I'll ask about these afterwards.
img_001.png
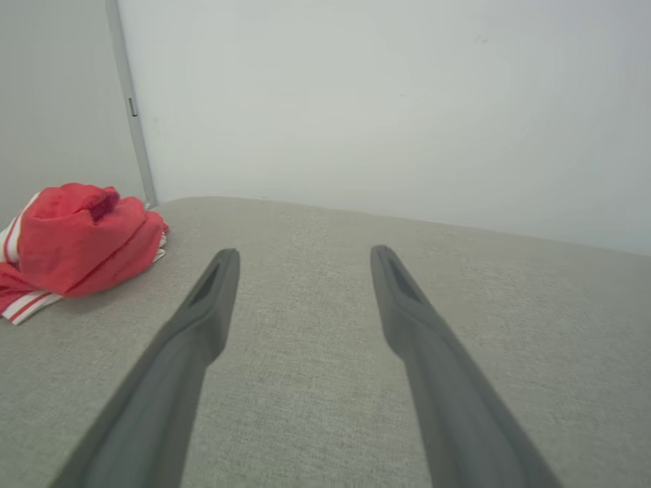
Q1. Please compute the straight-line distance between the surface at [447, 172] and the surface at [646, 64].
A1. around 33.4 cm

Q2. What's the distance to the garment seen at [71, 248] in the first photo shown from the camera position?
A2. around 25.1 cm

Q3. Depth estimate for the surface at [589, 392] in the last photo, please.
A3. around 24.1 cm

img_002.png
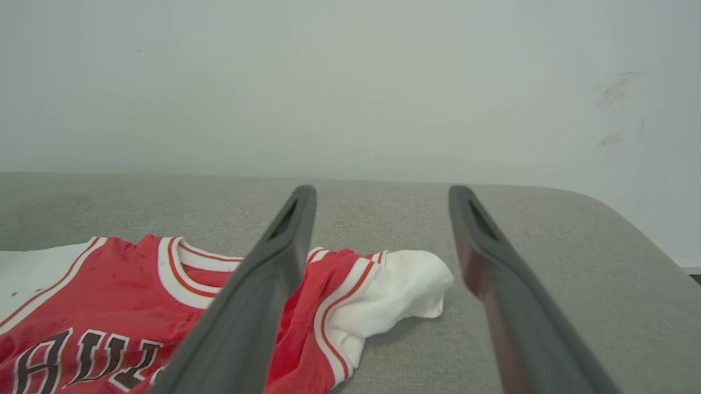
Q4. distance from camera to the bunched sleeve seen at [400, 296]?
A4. around 23.5 cm

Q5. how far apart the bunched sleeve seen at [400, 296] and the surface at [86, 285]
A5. around 26.1 cm

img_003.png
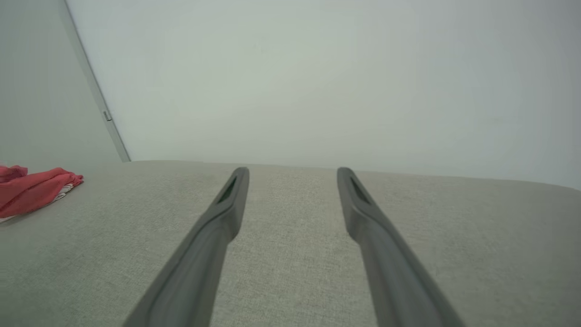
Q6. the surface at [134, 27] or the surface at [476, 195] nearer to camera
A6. the surface at [476, 195]

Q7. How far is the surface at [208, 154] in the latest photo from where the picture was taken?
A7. around 76.8 cm

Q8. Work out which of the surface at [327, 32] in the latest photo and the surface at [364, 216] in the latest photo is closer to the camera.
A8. the surface at [364, 216] in the latest photo

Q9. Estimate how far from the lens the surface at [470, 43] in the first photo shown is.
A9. around 52.1 cm

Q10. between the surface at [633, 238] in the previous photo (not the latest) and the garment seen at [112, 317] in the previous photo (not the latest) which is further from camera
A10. the surface at [633, 238] in the previous photo (not the latest)

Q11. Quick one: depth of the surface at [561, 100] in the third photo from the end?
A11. around 53.1 cm

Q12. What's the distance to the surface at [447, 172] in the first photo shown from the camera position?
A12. around 62.0 cm

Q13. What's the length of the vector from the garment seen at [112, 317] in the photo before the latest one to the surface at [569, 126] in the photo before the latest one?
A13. around 68.6 cm

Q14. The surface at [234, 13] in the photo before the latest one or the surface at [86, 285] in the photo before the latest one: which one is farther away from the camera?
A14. the surface at [234, 13] in the photo before the latest one

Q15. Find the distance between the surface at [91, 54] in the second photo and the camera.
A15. around 60.1 cm

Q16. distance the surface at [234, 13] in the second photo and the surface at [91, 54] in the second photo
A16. around 28.2 cm

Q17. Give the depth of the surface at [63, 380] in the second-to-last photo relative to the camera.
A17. around 22.4 cm

